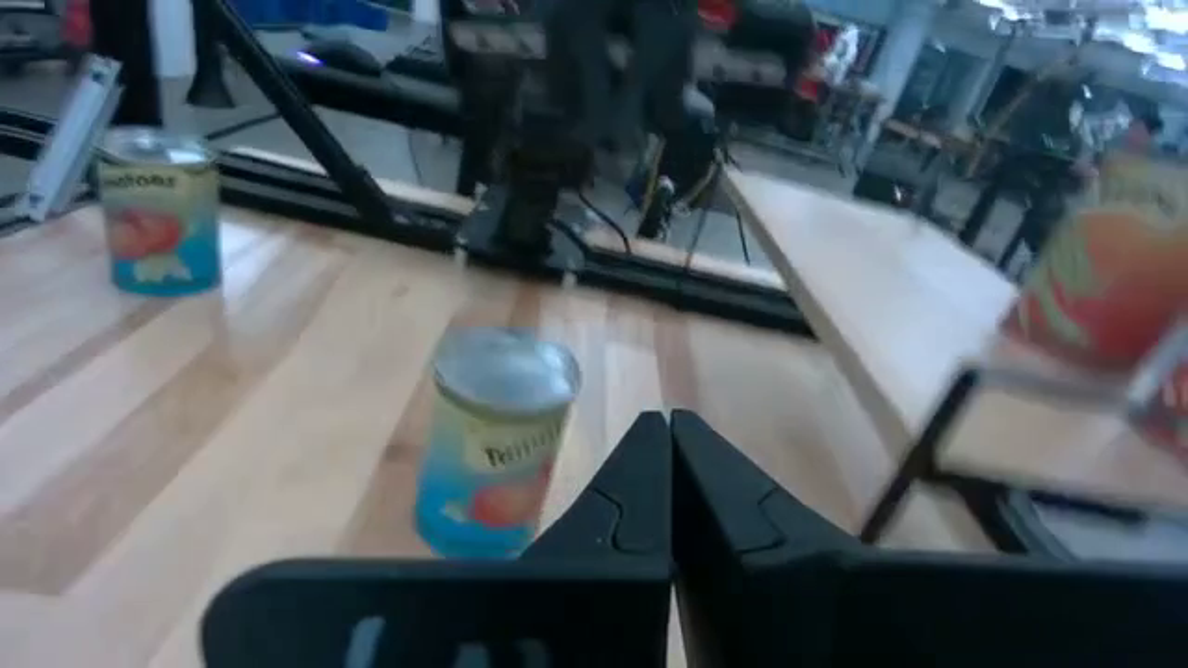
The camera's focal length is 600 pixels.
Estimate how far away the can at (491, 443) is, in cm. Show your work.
Physical size ~ 5.7 cm
Edge pixels: (430, 436), (555, 452)
Size in pixels = sqrt((555 - 430)**2 + (452 - 436)**2) = 126 px
Distance = focal length * physical size / size in pixels = 600 * 5.7 / 126 = 27.1 cm
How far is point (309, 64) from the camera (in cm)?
89.4
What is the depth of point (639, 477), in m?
0.077
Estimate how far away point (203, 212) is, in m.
0.415
